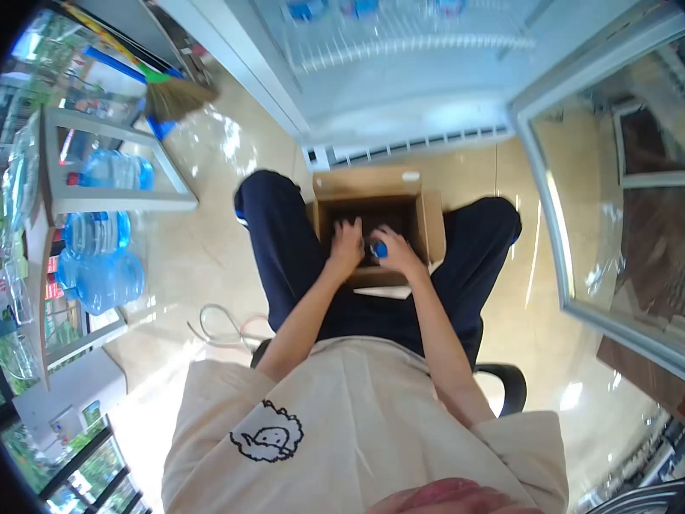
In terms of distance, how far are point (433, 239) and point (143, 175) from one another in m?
1.209

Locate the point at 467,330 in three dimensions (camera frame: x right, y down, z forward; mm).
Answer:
(265, 159, 501)

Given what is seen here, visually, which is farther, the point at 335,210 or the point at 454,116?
the point at 335,210

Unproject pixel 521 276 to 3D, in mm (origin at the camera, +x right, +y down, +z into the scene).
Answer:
(723, 78, 884)

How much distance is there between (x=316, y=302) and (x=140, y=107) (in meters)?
1.350

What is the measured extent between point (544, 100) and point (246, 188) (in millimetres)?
699

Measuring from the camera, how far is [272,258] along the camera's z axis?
0.474 metres

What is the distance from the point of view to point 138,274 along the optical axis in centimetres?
99.7

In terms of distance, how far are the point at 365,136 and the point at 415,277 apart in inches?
14.03

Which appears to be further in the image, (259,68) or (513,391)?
(513,391)

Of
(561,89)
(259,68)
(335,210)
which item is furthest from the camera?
(335,210)

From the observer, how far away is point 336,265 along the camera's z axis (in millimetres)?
513

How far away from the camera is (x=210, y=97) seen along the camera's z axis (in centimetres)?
88.8

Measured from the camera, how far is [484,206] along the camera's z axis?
48.1 centimetres

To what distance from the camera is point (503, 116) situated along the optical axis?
0.545 metres

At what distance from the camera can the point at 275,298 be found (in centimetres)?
50.2

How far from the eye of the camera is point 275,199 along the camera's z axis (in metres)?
0.480

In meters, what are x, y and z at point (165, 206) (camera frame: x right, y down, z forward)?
(-0.823, -0.231, 0.996)

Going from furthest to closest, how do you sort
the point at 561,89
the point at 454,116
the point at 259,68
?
the point at 454,116 → the point at 561,89 → the point at 259,68

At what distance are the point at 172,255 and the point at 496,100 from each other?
4.481 ft

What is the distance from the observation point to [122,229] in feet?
3.212

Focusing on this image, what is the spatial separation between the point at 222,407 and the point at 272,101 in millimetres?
432
